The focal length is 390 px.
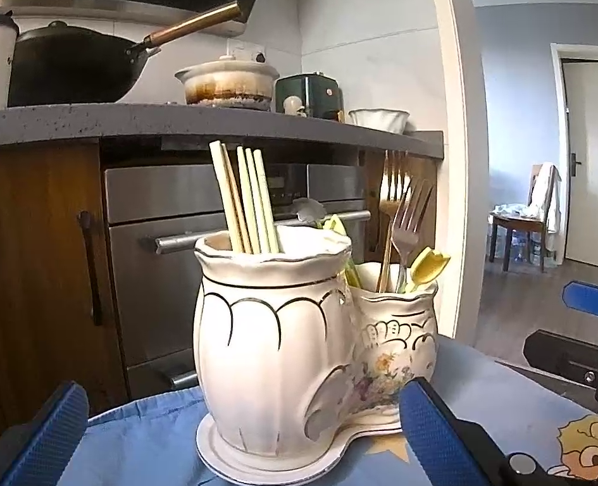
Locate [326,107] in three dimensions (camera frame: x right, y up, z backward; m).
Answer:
(0.107, 0.471, -1.306)

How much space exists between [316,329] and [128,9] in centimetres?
113.1

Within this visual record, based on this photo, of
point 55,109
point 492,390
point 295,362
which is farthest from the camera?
point 55,109

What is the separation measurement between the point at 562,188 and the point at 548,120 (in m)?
0.631

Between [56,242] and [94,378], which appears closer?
[56,242]

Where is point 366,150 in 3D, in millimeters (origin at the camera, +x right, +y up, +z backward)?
(160, 217, -890)

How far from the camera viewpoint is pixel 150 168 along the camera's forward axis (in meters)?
0.510

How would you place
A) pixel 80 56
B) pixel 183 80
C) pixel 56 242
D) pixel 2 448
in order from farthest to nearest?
pixel 183 80 → pixel 80 56 → pixel 56 242 → pixel 2 448

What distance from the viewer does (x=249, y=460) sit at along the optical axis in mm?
205

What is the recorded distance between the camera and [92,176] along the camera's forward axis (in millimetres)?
445

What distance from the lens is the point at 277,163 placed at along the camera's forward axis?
0.724m

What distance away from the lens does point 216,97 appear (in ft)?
2.842

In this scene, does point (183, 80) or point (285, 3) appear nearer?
point (183, 80)

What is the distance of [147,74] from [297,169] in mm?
656

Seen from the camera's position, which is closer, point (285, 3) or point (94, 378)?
point (94, 378)

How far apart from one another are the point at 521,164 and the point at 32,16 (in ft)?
12.178

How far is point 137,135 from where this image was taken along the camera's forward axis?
46.2 centimetres

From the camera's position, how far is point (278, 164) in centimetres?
69.2

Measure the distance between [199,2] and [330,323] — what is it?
119.7cm

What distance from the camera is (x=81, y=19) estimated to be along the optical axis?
2.806 ft

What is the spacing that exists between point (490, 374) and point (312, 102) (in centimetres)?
112.0

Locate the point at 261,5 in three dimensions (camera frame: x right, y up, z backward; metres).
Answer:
(-0.109, 0.931, -1.316)

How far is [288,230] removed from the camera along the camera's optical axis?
0.821ft
